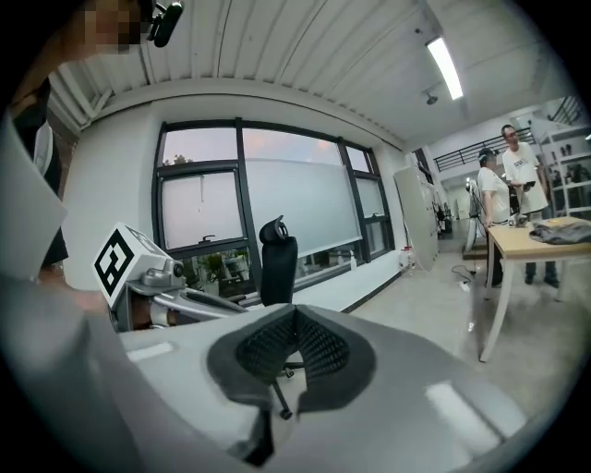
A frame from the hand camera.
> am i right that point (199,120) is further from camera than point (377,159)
no
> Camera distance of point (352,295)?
1.55 metres
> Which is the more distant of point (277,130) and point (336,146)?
point (336,146)
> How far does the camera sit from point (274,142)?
1.64 metres
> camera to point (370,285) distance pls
1.71 metres
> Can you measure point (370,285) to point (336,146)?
2.33 metres
